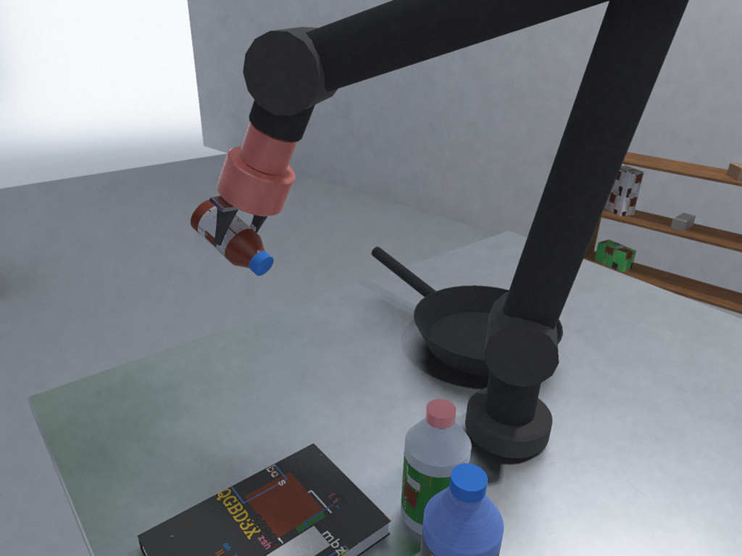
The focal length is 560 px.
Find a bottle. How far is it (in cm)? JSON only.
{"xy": [462, 517], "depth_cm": 45.7}
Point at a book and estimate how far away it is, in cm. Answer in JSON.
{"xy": [276, 515], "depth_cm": 59.6}
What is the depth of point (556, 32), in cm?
294.4
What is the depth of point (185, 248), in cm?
328.5
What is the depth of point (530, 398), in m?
0.691
